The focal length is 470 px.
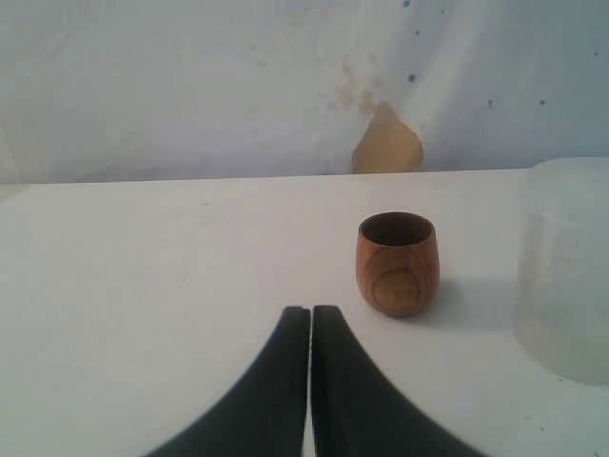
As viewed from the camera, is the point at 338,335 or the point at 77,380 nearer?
the point at 338,335

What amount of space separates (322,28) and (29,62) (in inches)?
18.84

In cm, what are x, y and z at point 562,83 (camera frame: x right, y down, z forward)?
(37.0, -17.7, 67.5)

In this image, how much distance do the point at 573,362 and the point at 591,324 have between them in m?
0.048

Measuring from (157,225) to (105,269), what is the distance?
11.3 centimetres

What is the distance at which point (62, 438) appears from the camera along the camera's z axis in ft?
1.098

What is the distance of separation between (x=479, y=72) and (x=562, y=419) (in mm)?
507

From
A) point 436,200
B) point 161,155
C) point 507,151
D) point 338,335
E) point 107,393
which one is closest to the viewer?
point 338,335

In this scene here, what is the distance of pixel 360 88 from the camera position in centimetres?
72.1

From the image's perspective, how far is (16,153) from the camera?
851mm

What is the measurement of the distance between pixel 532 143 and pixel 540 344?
0.430 m

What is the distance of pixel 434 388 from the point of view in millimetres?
348

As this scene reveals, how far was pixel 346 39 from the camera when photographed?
69.4 centimetres

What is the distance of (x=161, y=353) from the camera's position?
0.406 metres

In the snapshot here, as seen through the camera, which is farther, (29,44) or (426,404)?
(29,44)

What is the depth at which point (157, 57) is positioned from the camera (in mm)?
740

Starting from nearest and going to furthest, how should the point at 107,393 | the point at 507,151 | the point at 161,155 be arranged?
the point at 107,393 < the point at 507,151 < the point at 161,155

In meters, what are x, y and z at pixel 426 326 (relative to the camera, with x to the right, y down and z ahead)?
(0.107, 0.103, 0.409)

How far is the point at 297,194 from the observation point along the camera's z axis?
701mm

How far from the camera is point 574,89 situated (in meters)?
0.676

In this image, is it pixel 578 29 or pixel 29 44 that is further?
pixel 29 44

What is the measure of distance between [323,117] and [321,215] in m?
0.198

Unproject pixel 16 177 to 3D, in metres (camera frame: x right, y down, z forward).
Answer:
(-0.530, -0.055, 0.875)
